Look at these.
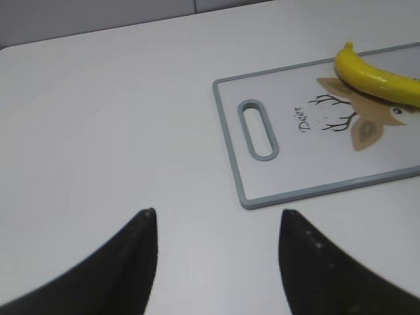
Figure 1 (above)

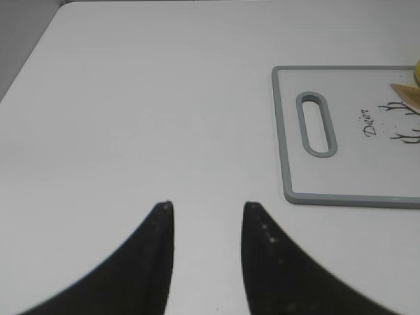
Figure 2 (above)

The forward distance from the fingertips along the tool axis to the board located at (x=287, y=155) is 0.271 m.
